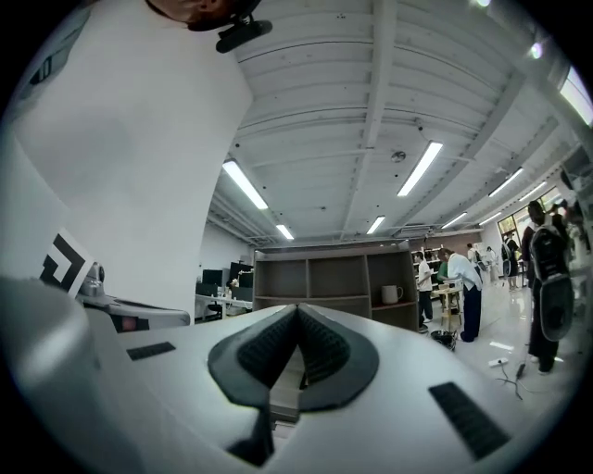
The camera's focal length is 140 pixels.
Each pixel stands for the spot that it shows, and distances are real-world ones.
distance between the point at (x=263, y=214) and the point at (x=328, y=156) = 2.13 m
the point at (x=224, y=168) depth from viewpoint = 1.54 m
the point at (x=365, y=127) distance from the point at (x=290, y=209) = 2.47 m
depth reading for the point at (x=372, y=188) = 2.66 m
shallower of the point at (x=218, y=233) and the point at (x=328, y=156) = the point at (x=328, y=156)
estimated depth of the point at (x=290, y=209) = 3.53 m
